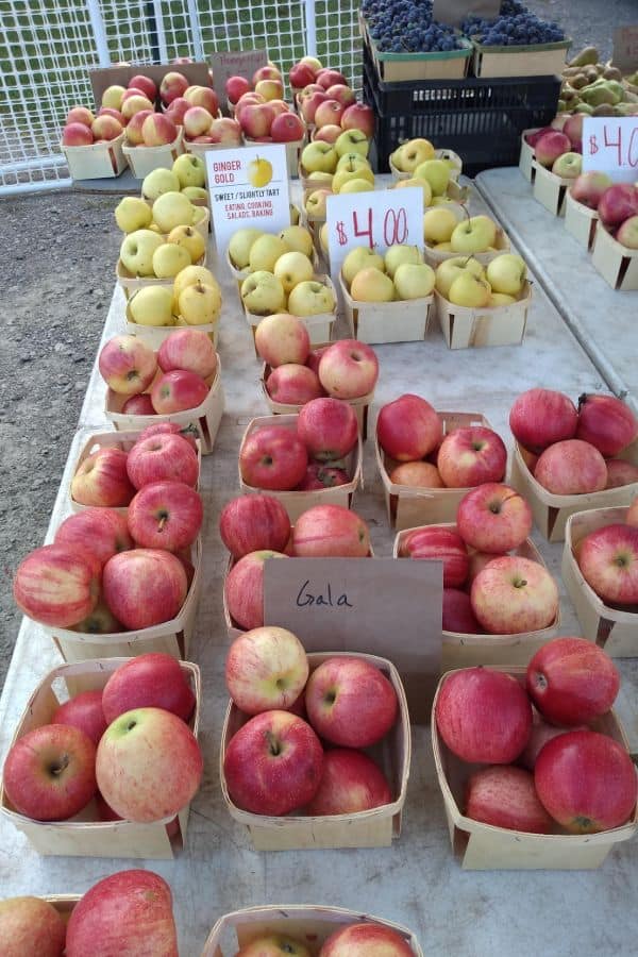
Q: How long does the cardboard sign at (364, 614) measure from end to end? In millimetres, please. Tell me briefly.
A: 157 millimetres end to end.
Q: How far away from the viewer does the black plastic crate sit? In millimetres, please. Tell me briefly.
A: About 1861 millimetres from the camera.
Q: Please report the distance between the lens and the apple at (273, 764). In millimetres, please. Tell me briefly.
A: Maybe 703 millimetres.
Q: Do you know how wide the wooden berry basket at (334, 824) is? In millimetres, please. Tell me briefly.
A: Something like 150 millimetres.
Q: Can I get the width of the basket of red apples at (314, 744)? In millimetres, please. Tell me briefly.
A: Around 150 millimetres, I'd say.
